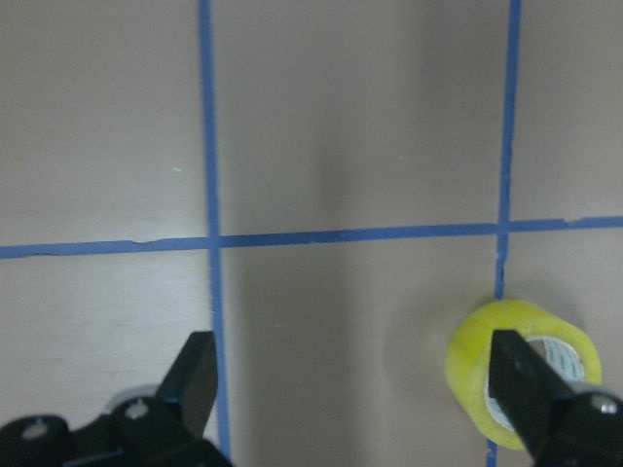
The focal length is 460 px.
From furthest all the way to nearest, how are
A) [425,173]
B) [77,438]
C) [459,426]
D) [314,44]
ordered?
1. [459,426]
2. [425,173]
3. [314,44]
4. [77,438]

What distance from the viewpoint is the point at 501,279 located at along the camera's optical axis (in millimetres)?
392

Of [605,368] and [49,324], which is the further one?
[605,368]

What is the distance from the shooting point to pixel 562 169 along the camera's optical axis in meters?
0.38

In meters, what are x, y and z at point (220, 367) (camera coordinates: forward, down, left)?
(0.383, 0.114, 0.083)

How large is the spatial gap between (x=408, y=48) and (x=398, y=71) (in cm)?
1.9

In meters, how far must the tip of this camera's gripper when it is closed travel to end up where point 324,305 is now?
0.22

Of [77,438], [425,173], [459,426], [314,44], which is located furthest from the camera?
[459,426]

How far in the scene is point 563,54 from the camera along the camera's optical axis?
1.196 feet

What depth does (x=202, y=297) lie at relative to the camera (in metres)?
0.37

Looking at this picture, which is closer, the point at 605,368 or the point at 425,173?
the point at 425,173

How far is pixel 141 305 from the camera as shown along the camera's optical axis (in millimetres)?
368

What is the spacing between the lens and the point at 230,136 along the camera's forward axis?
35.3 centimetres

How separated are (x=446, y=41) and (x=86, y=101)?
0.28 metres

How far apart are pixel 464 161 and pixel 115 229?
284mm

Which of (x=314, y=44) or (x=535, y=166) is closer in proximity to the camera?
(x=314, y=44)

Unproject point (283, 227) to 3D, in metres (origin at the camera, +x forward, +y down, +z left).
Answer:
(0.368, -0.004, 0.029)

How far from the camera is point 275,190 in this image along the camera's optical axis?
1.189 ft

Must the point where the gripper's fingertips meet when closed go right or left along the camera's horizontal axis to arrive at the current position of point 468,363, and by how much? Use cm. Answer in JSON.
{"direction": "right", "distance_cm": 10.6}

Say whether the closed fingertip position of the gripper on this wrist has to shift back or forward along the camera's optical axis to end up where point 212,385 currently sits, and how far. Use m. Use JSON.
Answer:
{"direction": "back", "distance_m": 0.019}

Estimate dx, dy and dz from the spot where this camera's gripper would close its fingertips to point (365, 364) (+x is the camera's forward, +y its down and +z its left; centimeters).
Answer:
(23.5, 7.6, -2.8)

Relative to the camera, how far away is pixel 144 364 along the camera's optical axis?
1.235 ft

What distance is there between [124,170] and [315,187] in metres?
0.15

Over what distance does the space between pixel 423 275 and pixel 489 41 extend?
195 millimetres

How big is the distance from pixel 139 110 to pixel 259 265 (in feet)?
0.49

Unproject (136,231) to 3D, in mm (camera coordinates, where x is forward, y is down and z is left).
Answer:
(358, -1, 144)

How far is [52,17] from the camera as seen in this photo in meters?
0.33
